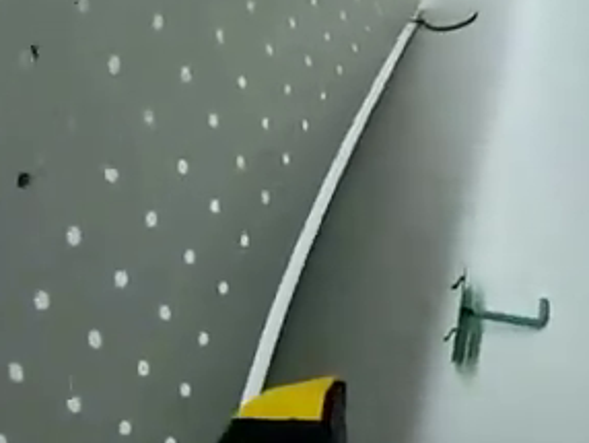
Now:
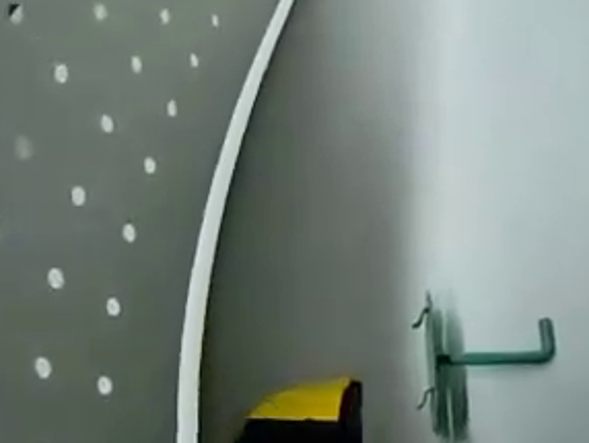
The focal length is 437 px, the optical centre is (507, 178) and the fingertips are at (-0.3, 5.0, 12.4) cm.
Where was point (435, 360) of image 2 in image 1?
[462, 310]
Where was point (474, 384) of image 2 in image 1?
[488, 334]
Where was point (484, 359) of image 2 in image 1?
[498, 317]
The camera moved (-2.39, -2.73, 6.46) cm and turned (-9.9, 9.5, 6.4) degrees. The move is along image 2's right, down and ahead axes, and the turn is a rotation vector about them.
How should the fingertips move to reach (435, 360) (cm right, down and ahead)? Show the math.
Same point in image 1: (462, 310)
Lens distortion: significant, but it mostly cancels in the depth
With the camera's turn undone = (462, 310) rotated by (9.9, -9.5, -6.4) degrees = (401, 242)
Shift in y = 242 - 360 = -118 px
Pixels from centre = 242 - 178 = 64 px
Depth = (focal length * move down - pixels from centre * move ahead) / shift = (437 * (-2.73) - 64 * 6.46) / (-118) = (-1193.01 - 413.44) / (-118) = -1606.45 / (-118) = 13.6 cm
Right of the camera ~ -2.4 cm
Down from the camera ~ 6.1 cm
From the fingertips = (right, down, depth) - fingertips = (-2.4, 6.1, 13.6) - (-0.3, 5.0, 12.4) = (-2.1, 1.1, 1.2) cm
Between the fingers? maybe
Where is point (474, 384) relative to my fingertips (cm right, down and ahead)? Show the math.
Same point in image 1: (488, 334)
Lens distortion: significant, but it mostly cancels in the depth
With the camera's turn undone = (488, 334) rotated by (9.9, -9.5, -6.4) degrees = (430, 260)
Shift in y = 260 - 384 = -124 px
Pixels from centre = 260 - 178 = 82 px
Depth = (focal length * move down - pixels from centre * move ahead) / shift = (437 * (-2.73) - 82 * 6.46) / (-124) = (-1193.01 - 529.72) / (-124) = -1722.73 / (-124) = 13.9 cm
Right of the camera ~ -1.1 cm
Down from the camera ~ 7.1 cm
From the fingertips = (right, down, depth) - fingertips = (-1.1, 7.1, 13.9) - (-0.3, 5.0, 12.4) = (-0.8, 2.1, 1.5) cm
Between the fingers? no
